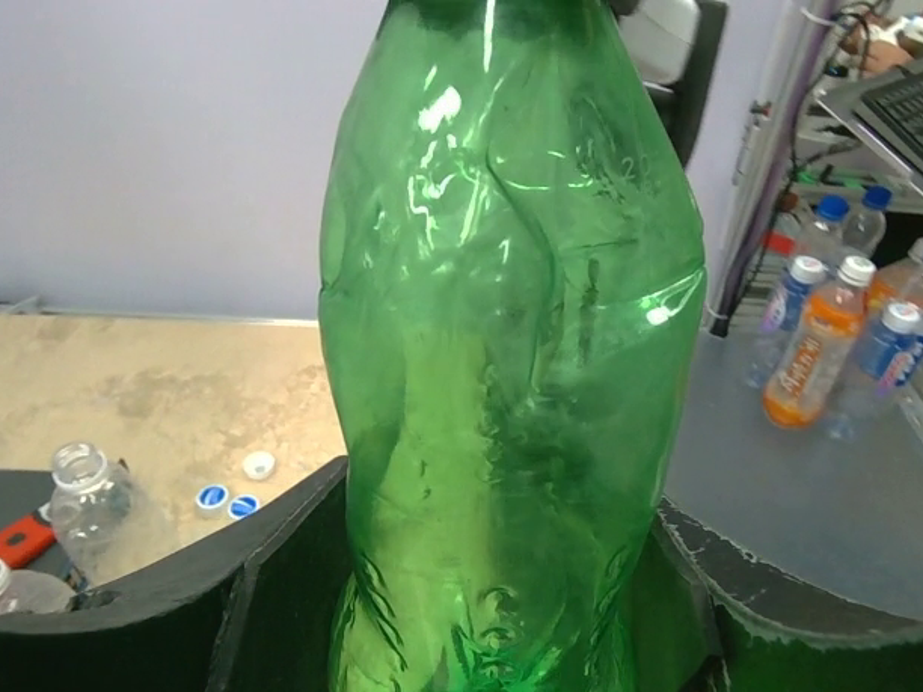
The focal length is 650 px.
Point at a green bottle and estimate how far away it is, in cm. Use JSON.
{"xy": [512, 264], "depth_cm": 7.7}
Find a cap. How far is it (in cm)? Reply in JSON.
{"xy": [858, 267], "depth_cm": 67.5}
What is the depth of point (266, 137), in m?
0.761
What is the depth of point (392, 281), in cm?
7.9
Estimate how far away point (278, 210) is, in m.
0.820
